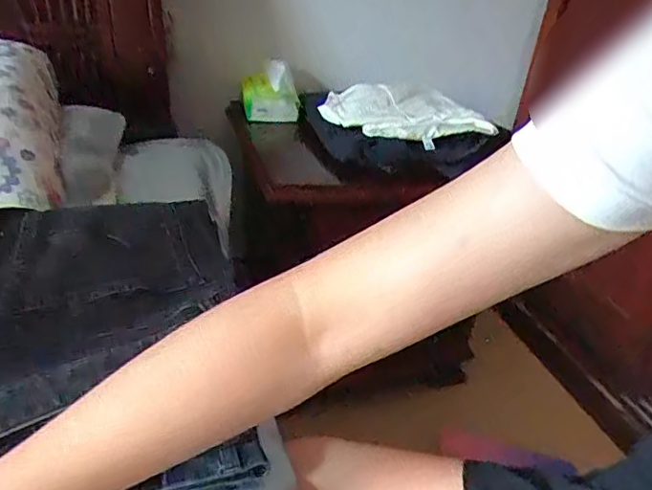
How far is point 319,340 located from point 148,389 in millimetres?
88

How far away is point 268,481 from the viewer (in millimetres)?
436

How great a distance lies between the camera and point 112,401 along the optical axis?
0.264m

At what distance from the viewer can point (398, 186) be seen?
89.5cm

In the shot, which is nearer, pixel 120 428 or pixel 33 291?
pixel 120 428

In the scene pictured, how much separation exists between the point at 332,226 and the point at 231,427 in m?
0.631

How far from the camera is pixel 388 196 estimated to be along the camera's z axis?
2.958ft

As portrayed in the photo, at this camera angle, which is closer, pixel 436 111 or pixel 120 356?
pixel 120 356

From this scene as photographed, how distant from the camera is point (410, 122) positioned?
963 millimetres

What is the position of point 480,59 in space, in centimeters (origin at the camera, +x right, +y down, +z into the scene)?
(46.2, -55.3, 161.4)

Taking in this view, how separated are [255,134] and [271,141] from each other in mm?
33

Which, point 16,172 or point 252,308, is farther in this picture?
point 16,172

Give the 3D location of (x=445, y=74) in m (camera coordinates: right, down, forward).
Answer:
(0.333, -0.478, 1.511)

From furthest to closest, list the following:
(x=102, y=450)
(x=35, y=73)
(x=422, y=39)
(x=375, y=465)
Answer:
(x=422, y=39)
(x=35, y=73)
(x=375, y=465)
(x=102, y=450)

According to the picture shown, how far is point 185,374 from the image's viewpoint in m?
0.265

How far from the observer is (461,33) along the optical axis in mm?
1506

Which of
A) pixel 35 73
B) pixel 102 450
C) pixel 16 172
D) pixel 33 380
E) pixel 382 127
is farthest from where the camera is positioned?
pixel 382 127

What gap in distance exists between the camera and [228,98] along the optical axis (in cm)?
103.9

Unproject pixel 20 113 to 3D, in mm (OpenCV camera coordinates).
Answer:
(-329, -141, 581)

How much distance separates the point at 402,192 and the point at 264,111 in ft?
1.068

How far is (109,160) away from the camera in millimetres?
755

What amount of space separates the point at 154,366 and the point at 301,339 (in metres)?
0.075

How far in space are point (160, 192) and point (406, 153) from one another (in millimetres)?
403
